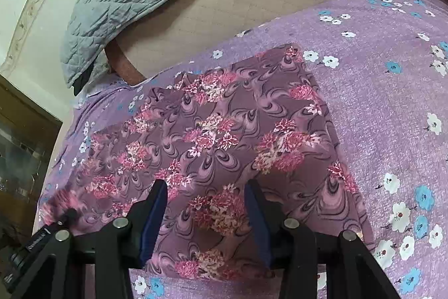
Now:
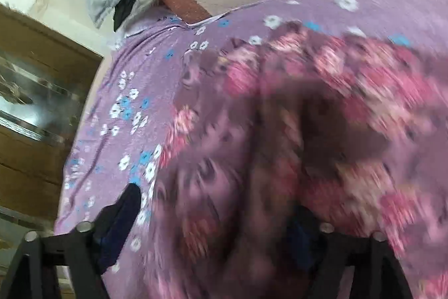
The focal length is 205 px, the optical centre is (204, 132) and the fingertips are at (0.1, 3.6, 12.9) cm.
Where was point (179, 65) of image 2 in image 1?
[126, 111]
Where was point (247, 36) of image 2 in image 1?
[165, 86]
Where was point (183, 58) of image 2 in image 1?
[129, 107]
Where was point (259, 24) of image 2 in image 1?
[172, 78]
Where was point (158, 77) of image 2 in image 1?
[113, 122]
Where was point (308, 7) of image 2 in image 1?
[197, 63]
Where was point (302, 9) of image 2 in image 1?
[194, 64]
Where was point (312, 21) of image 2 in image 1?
[198, 69]
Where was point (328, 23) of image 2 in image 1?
[205, 68]
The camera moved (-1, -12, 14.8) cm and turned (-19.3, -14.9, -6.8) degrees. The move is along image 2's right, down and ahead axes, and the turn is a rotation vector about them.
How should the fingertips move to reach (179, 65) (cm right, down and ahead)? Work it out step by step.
In image 1: (126, 111)
Lens distortion: small
Corrected for the turn = (126, 111) rotated by (19.3, 14.9, 6.8) degrees = (186, 33)
Shift in y = 33 − 65 = -32 px
Pixels from centre = 33 − 132 = -99 px
Depth = (focal length × move down − pixels from centre × move ahead) / shift = (205 × (-12) − (-99) × 14.8) / (-32) = (-2460 − (-1465.2)) / (-32) = -994.8 / (-32) = 31.1 cm
Right of the camera ≈ -3.9 cm
Down from the camera ≈ -10.6 cm
Offset = (right, down, depth) − fingertips = (-3.9, -10.6, 31.1) − (0.1, 3.6, 12.9) = (-4.0, -14.2, 18.2) cm
Is that point where the fingertips would close? no
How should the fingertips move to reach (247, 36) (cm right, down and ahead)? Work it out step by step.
In image 1: (165, 86)
Lens distortion: too large to triangulate
Estimated depth ≈ 23.1 cm
Right of the camera ≈ 5.3 cm
Down from the camera ≈ -11.9 cm
Offset = (right, down, depth) − fingertips = (5.3, -11.9, 23.1) − (0.1, 3.6, 12.9) = (5.2, -15.5, 10.2) cm
Is that point where the fingertips would close? no
